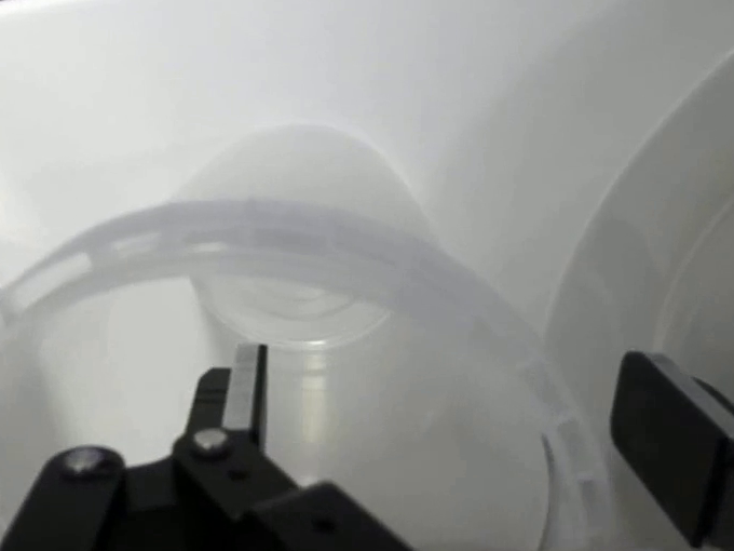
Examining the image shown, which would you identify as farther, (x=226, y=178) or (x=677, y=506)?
(x=226, y=178)

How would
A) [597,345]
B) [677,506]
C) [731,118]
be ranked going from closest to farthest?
1. [677,506]
2. [731,118]
3. [597,345]

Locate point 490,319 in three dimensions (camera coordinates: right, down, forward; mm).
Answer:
(36, 13, 225)

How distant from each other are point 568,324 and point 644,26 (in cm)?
8.0

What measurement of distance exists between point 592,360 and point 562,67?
0.083 m

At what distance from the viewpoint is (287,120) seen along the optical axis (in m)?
0.211

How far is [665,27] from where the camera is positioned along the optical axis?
0.207 meters

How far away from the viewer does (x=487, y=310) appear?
226mm

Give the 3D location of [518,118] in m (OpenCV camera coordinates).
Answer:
(0.041, -0.043, 0.214)

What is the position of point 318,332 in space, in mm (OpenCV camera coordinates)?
(-16, 18, 235)

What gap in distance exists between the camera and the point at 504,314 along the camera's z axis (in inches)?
8.96

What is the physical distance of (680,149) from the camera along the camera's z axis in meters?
0.200

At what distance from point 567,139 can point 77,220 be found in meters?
0.146

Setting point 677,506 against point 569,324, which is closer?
point 677,506

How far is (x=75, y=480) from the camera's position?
105 mm

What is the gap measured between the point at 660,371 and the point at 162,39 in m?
0.150

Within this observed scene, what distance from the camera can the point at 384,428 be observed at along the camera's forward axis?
0.232 m

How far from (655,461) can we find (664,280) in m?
0.078

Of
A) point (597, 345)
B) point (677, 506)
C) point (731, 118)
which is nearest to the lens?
point (677, 506)

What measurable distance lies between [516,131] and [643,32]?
0.039 meters

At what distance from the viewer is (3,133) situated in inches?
8.26

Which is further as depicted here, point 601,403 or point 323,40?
point 601,403

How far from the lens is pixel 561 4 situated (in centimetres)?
20.4
